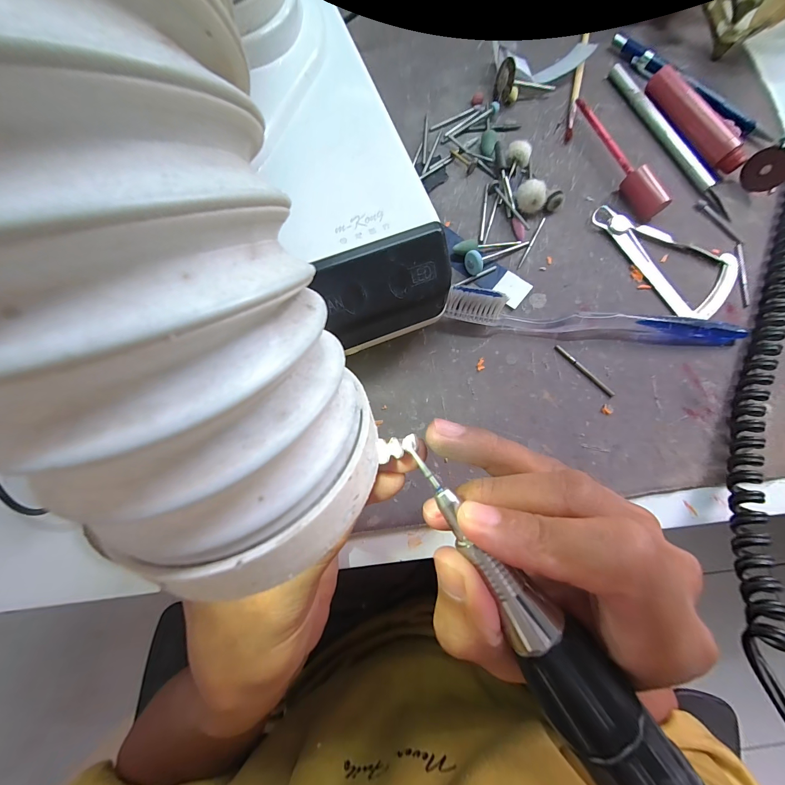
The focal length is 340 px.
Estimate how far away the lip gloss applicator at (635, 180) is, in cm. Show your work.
Edges: (576, 100), (658, 214)
Actual size parallel to the image plane: about 9.5 cm
Size in the image = sqrt((658 - 576)^2 + (214 - 100)^2) = 140 px
Distance from the camera = focal length * actual size / size in the image = 340 * 9.5 / 140 = 23.1 cm
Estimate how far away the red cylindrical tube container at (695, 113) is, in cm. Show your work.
Edges: (654, 74), (738, 168)
Actual size parallel to the image plane: about 8.8 cm
Size in the image = sqrt((738 - 654)^2 + (168 - 74)^2) = 126 px
Distance from the camera = focal length * actual size / size in the image = 340 * 8.8 / 126 = 23.7 cm
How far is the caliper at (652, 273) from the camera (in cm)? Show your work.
Edges: (590, 221), (738, 277)
Actual size parallel to the image plane: about 10.4 cm
Size in the image = sqrt((738 - 590)^2 + (277 - 221)^2) = 158 px
Distance from the camera = focal length * actual size / size in the image = 340 * 10.4 / 158 = 22.4 cm
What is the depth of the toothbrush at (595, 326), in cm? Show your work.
Edges: (445, 303), (735, 344)
Actual size parallel to the image plane: about 17.5 cm
Size in the image = sqrt((735 - 445)^2 + (344 - 303)^2) = 293 px
Distance from the camera = focal length * actual size / size in the image = 340 * 17.5 / 293 = 20.3 cm
